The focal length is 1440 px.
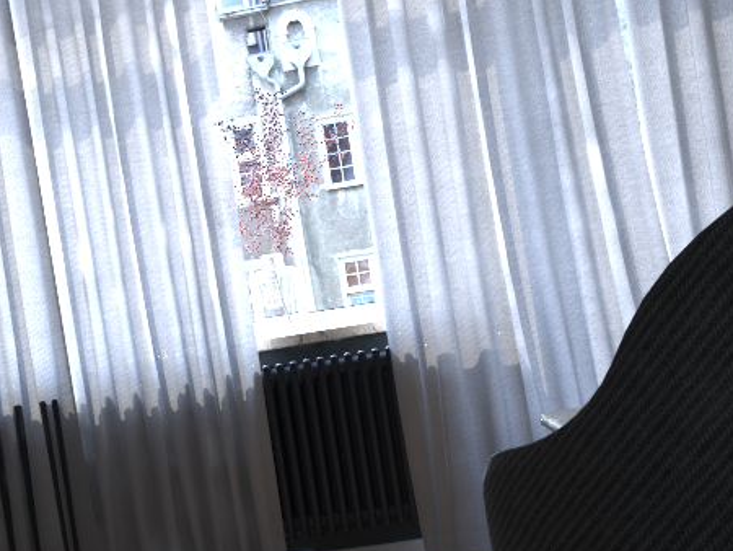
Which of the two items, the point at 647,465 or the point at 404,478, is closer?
the point at 647,465

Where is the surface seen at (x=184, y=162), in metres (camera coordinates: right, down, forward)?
(-0.60, -0.38, 4.83)

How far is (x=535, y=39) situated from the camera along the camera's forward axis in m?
4.79

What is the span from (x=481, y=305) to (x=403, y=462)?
1.88 feet

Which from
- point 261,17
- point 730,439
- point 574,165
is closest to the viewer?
point 730,439

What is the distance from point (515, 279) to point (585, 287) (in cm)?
22

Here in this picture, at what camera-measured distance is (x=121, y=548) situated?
4819 millimetres

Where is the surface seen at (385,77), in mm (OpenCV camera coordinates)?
(53, -633, 4813)

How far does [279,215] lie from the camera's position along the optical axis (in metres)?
5.13

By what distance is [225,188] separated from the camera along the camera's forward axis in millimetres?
4875

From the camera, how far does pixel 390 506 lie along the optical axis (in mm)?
4856

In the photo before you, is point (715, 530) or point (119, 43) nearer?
point (715, 530)

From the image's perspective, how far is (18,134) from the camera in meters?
4.93

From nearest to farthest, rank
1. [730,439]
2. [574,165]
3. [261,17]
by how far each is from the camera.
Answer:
1. [730,439]
2. [574,165]
3. [261,17]

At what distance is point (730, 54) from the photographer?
477 centimetres

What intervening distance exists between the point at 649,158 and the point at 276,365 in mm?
1361

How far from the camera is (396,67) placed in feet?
15.9

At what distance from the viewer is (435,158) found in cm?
480

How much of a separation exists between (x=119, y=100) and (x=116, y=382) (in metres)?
0.94

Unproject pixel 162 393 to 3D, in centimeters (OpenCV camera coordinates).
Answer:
(-68, 39, 480)

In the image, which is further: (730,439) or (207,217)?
(207,217)

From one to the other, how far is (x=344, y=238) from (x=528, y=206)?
2.41 ft

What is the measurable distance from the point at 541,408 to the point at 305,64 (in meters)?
1.51
